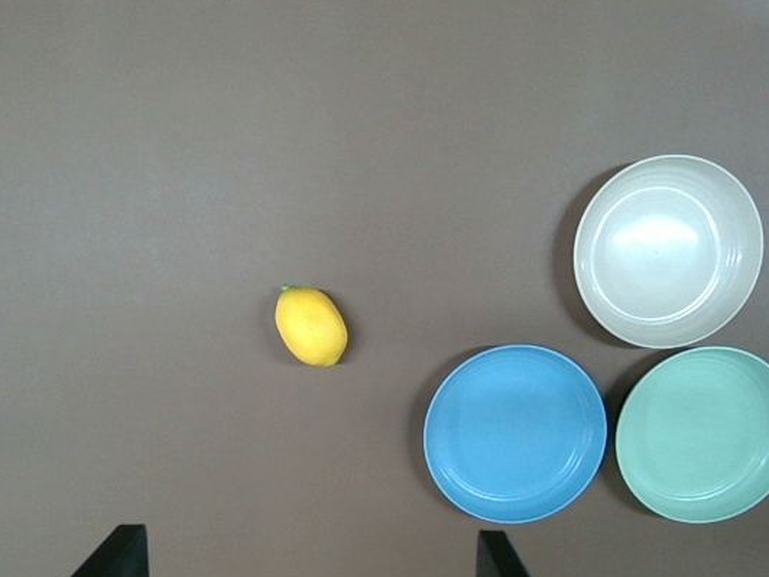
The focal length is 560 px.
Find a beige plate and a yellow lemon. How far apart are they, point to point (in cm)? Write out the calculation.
Beige plate: at (669, 252), depth ≈ 59.2 cm
Yellow lemon: at (311, 326), depth ≈ 54.5 cm
Gap across the image ≈ 38.7 cm
Depth gap = 59.2 - 54.5 = 4.7 cm
Distance = √(gap across the image² + depth gap²) = √(38.7² + 4.7²) = 39.0 cm
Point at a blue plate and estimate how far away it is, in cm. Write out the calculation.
Location: (515, 433)
Edge pixels: (449, 499), (581, 368)
Size in pixels = √((581 - 449)² + (499 - 368)²) = 186 px
Physical size ≈ 20.1 cm
Distance from the camera = focal length · physical size / size in pixels = 560 · 20.1 / 186 = 60.5 cm
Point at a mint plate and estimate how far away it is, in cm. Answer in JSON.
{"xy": [707, 436], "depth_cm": 62.3}
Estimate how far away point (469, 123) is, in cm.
57.9
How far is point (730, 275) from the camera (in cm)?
59.1
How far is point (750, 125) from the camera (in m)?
0.581
